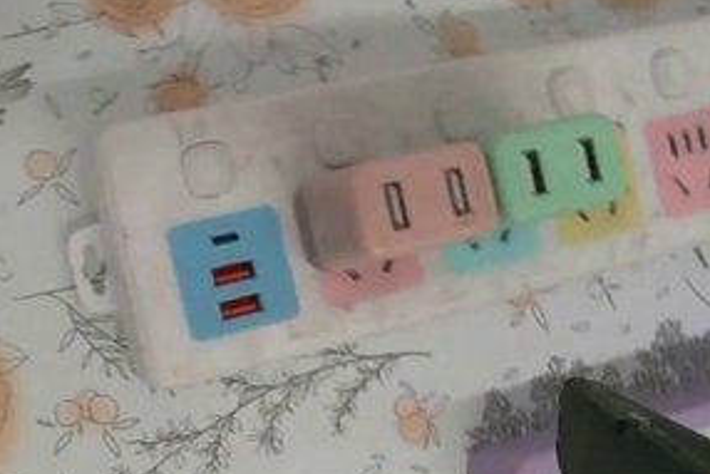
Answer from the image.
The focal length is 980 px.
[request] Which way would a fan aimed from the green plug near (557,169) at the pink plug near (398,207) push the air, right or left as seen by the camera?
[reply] left
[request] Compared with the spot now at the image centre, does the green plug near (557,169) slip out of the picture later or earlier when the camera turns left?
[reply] earlier
